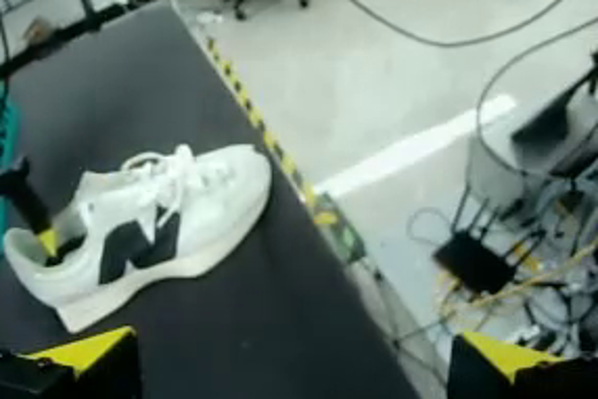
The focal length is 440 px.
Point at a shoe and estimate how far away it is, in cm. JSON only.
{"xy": [164, 218], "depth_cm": 41.8}
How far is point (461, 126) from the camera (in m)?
1.623
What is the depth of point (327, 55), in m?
2.123
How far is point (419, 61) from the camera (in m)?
1.968
